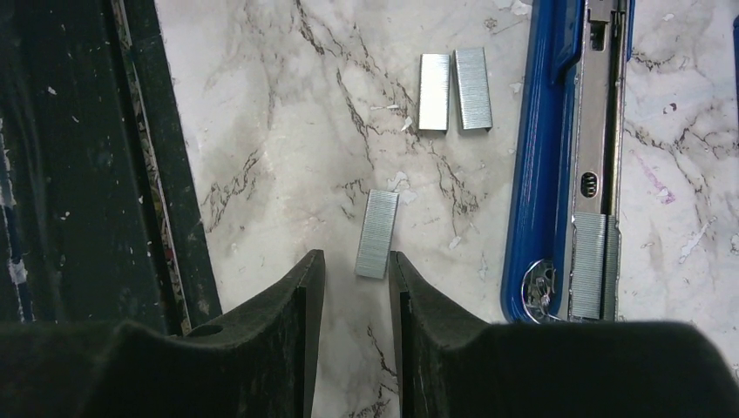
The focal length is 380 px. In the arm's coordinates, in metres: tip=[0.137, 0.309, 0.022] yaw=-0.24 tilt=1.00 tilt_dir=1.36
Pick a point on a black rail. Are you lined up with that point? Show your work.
Black rail: at (88, 173)
Going straight down, the gripper lands at: (359, 259)
Offset right in the image ≈ -0.127 m
Offset up in the image ≈ 0.040 m
Image right, in the arm's axes = (cos(yaw), sin(yaw)) = (cos(-0.24), sin(-0.24)) = (0.971, -0.238)
Image up, in the arm's axes = (-sin(yaw), cos(yaw)) = (0.238, 0.971)
Move = offset right × image right + offset up × image up = -0.127 × (0.971, -0.238) + 0.040 × (0.238, 0.971) = (-0.114, 0.069) m
Goal = tip + move = (0.137, 0.309) + (-0.114, 0.069) = (0.023, 0.378) m
Length of the move = √((-0.114)² + 0.069²) = 0.133 m
Lined up (within 0.02 m)? 0.133 ≥ 0.02, so no
